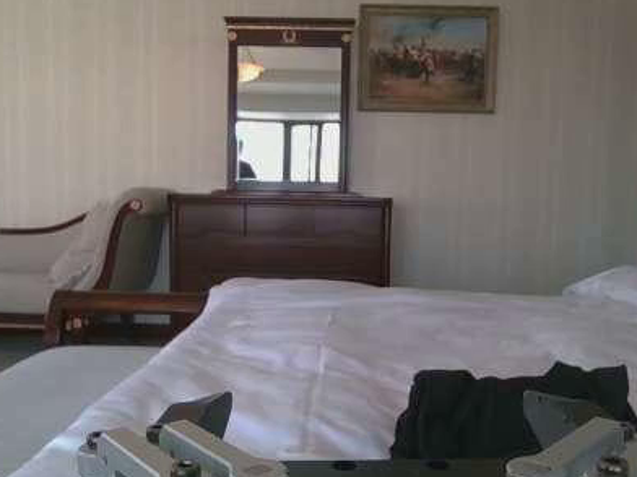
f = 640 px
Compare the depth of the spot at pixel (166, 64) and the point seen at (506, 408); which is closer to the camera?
the point seen at (506, 408)
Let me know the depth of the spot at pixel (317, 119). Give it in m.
around 3.67 m
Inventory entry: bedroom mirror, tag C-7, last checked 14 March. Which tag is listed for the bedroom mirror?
C-7
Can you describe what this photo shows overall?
A bed with white bedding fills much of the view, with a dark bundle of fabric lying on it near the gripper. Behind it, a dark wooden dresser with a mirror stands against a pale striped wall beside a framed painting. An upholstered seat with curved wooden trim is on the left.
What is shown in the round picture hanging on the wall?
The picture is rectangular, not round; it seems to show a crowd of figures.
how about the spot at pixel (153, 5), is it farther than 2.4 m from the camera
yep
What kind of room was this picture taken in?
It was taken in a bedroom.
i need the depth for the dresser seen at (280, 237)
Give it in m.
around 3.27 m
